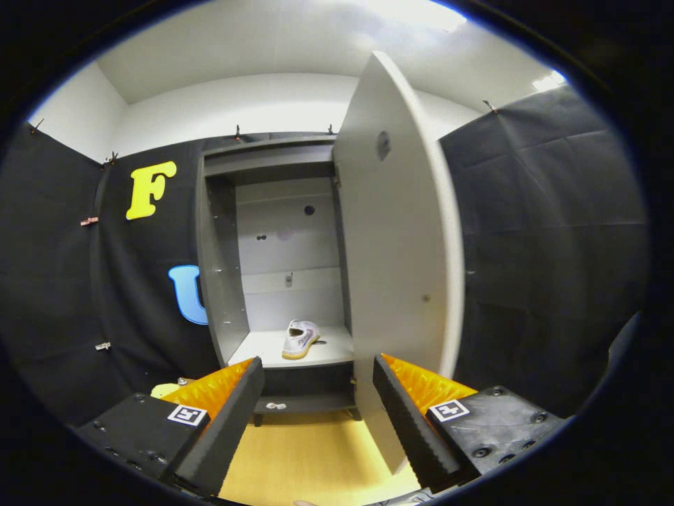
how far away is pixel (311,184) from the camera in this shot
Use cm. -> 80.9
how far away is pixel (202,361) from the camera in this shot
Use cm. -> 79.7
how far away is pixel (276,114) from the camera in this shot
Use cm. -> 102.7
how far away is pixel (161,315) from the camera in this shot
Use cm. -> 76.5
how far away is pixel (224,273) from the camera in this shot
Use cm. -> 58.5
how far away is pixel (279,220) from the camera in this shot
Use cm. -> 78.2
